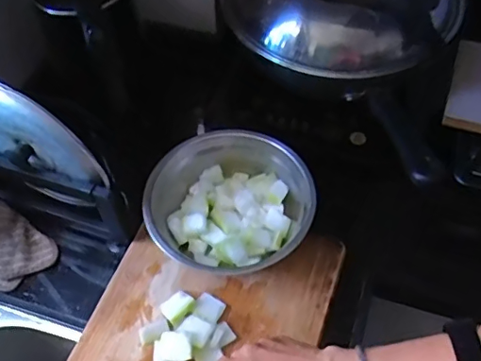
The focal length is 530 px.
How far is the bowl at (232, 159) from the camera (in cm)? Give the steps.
Edge pixels: (142, 201), (316, 201)
Physical span ≈ 22.7 cm
Span in pixels = 316 - 142 = 174 px
Depth = focal length × physical span / span in pixels = 530 × 22.7 / 174 = 69.1 cm
